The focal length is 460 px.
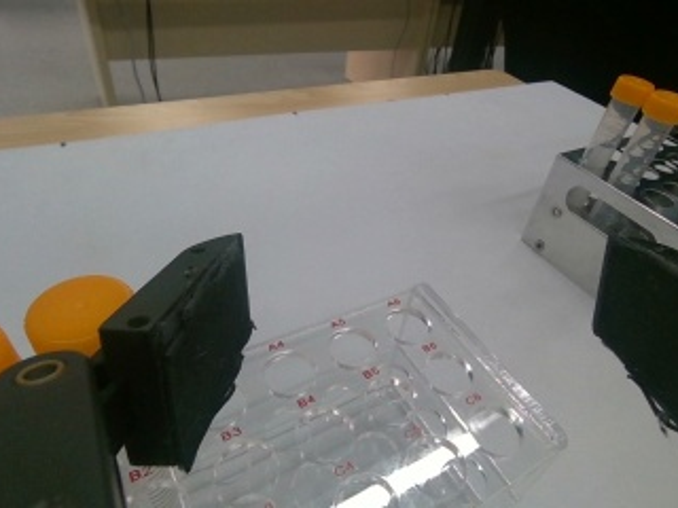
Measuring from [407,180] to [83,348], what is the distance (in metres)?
0.32

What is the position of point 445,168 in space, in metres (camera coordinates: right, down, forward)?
(0.097, -0.077, 0.409)

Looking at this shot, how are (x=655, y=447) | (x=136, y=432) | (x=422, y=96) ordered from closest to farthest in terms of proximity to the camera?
(x=136, y=432)
(x=655, y=447)
(x=422, y=96)

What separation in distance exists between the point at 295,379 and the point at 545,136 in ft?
1.46

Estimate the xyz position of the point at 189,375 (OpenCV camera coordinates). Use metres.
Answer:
(-0.023, 0.019, 0.074)

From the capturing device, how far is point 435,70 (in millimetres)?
1822

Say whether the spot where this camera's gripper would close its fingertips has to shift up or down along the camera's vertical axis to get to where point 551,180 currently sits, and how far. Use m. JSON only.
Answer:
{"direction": "up", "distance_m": 0.057}

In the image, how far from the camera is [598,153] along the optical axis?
278 millimetres

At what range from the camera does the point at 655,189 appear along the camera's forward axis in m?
0.27

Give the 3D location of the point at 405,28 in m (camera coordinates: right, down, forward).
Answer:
(0.249, -0.834, 1.680)

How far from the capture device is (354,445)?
0.452 ft

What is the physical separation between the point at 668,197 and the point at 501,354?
13.9 cm

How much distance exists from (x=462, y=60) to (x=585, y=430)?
59.55 inches

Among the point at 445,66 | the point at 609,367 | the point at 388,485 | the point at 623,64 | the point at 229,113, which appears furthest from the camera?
the point at 445,66

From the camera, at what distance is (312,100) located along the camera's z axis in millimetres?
535

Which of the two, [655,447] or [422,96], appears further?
[422,96]

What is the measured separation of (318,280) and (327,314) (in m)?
0.03

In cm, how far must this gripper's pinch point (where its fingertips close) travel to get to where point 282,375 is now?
6.4

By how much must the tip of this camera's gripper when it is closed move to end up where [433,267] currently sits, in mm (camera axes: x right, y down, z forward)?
(45, 2, 193)

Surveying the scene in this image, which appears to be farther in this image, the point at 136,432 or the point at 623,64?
the point at 623,64

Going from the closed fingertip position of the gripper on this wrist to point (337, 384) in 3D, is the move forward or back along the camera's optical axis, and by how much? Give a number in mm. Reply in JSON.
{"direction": "forward", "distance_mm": 40}

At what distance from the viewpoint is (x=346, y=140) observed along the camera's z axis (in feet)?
1.41

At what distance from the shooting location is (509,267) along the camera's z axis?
0.31 meters

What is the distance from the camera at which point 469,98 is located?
544 millimetres

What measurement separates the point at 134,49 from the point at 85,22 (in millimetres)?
136

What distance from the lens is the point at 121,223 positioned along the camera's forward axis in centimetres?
31.2

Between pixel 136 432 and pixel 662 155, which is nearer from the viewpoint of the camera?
pixel 136 432
